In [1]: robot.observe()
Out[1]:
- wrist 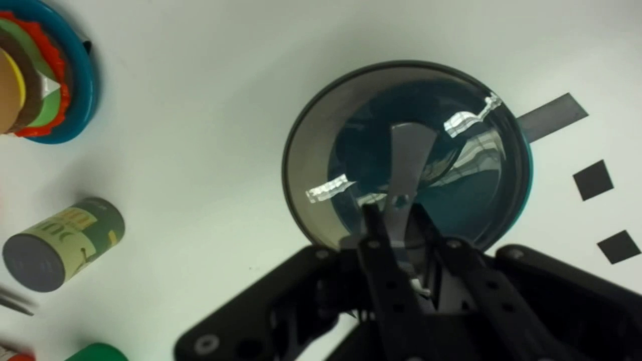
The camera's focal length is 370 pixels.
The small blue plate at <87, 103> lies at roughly 0.25 m from the camera.
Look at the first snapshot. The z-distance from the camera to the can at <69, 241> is 0.24 m.
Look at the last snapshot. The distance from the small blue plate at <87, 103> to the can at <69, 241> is 0.09 m.
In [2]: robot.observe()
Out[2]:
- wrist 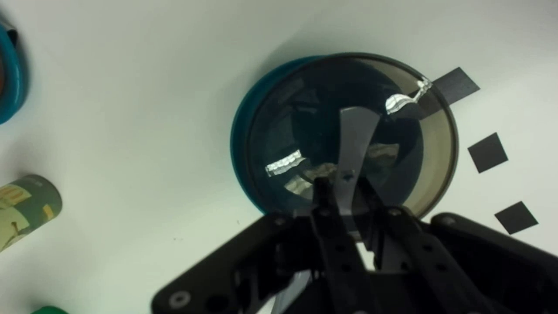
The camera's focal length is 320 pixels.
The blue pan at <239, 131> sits 0.19 m from the camera.
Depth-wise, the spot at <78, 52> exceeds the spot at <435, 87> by 0.05 m.
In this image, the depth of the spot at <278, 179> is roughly 0.19 m.
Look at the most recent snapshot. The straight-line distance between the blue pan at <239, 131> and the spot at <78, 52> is 0.13 m.
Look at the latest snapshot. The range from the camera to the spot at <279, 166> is 0.19 m.
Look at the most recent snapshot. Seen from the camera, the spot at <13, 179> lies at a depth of 0.28 m.
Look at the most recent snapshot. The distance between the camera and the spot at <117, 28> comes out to 0.21 m.
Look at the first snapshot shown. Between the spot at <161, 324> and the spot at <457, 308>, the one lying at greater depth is the spot at <161, 324>.
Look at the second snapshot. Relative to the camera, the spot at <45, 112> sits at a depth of 0.25 m.
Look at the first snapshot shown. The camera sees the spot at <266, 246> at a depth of 0.28 m.
